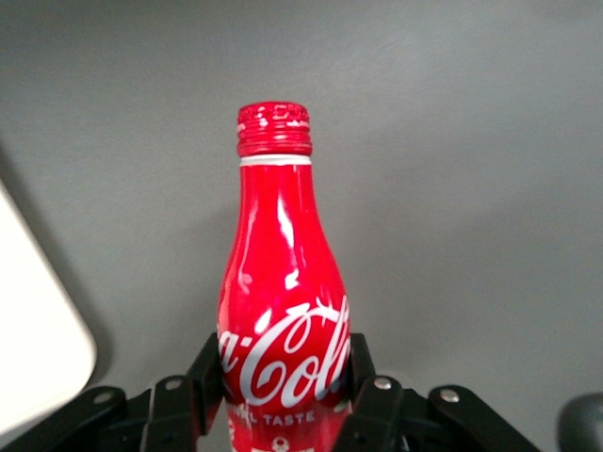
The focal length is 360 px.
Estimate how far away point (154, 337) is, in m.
0.273
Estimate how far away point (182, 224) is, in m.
0.267
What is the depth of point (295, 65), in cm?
26.6
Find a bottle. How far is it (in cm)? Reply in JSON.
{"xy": [284, 311], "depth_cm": 12.1}
